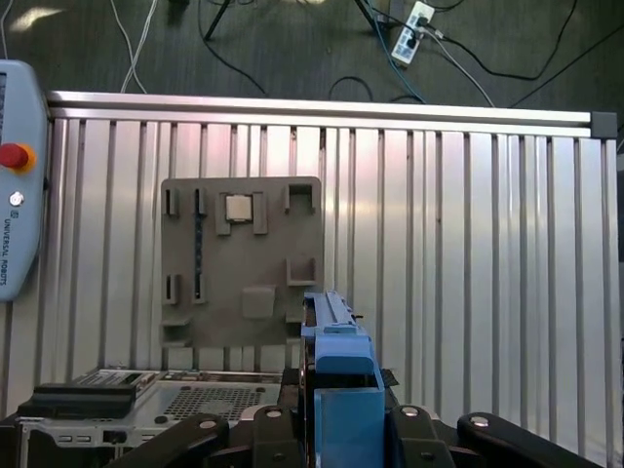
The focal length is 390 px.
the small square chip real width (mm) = 33
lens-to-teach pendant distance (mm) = 463
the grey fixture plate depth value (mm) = 498
